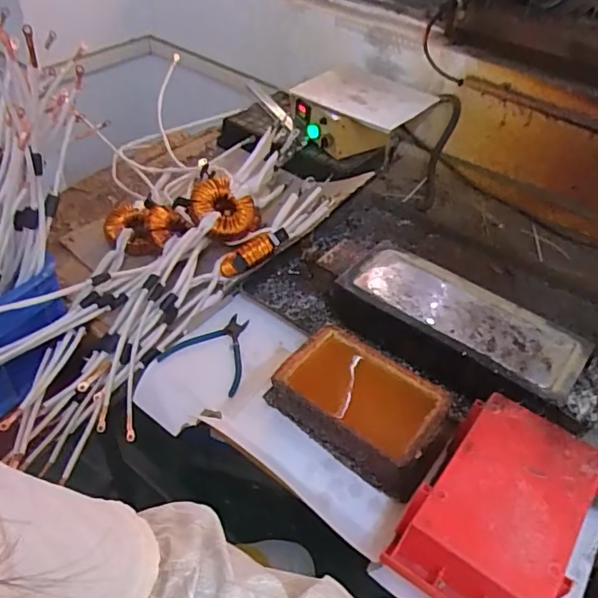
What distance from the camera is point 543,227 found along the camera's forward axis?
1.08 metres

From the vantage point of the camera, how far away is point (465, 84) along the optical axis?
1.11m

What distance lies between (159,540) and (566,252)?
3.114 feet

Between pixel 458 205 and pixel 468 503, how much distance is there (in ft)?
2.42

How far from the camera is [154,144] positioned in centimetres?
123.2

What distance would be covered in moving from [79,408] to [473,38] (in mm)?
999

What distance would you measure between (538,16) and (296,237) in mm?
604

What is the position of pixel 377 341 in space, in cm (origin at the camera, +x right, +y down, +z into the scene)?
(11.8, 6.5, 80.2)

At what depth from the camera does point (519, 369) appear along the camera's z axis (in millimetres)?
690

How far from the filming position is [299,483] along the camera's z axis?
2.083ft

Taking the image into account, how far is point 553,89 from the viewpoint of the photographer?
1022 millimetres

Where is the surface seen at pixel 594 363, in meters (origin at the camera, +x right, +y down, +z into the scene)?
(0.397, 0.088, 0.722)

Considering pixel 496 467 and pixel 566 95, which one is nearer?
pixel 496 467

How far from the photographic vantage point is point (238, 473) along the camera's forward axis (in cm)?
140.1

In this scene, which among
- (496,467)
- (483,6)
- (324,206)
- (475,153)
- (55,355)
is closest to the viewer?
(496,467)

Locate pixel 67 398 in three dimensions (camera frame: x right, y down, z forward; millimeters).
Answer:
(-345, 149, 778)

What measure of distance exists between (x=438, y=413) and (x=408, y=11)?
36.98 inches

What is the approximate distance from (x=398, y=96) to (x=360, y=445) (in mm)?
802

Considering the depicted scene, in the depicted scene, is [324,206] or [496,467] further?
[324,206]

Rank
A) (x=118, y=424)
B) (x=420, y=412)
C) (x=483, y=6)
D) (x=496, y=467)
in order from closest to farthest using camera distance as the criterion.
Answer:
(x=496, y=467) → (x=420, y=412) → (x=483, y=6) → (x=118, y=424)

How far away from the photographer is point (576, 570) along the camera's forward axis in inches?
22.98

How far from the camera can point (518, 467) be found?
55.3 cm

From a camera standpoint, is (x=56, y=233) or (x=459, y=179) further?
(x=459, y=179)
